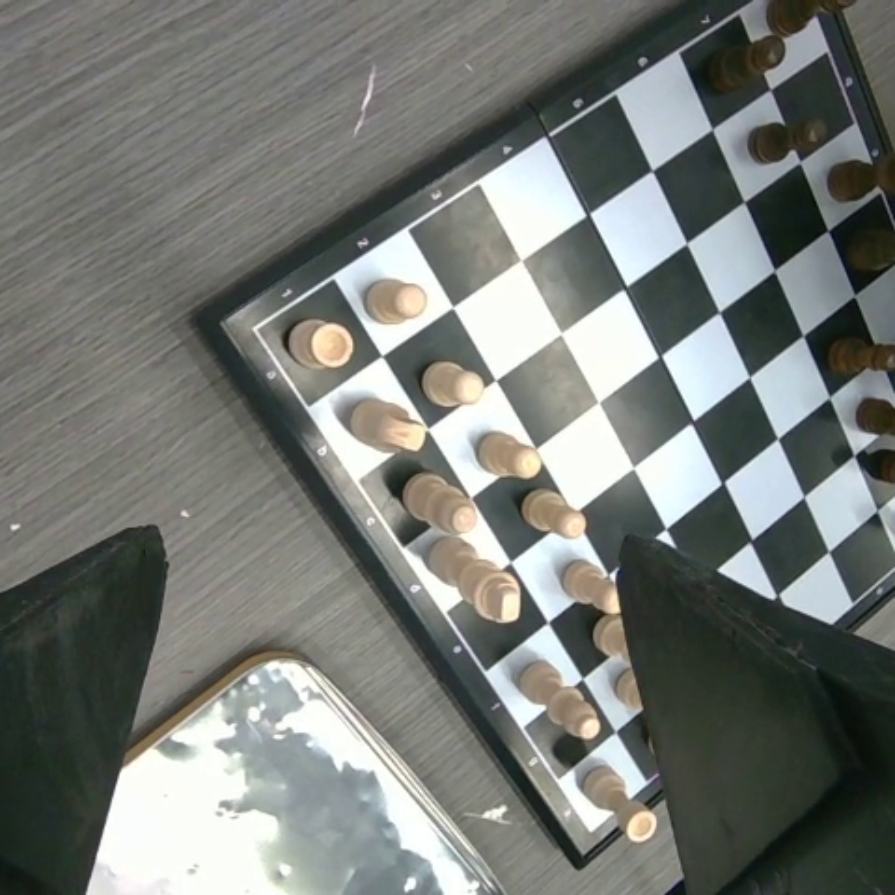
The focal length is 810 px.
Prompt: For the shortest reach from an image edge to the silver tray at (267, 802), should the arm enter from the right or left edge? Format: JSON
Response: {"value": "left"}

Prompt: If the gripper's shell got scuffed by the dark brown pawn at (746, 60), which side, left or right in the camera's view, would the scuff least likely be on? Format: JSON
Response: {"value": "left"}

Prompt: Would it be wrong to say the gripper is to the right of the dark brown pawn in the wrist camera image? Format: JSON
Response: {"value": "yes"}

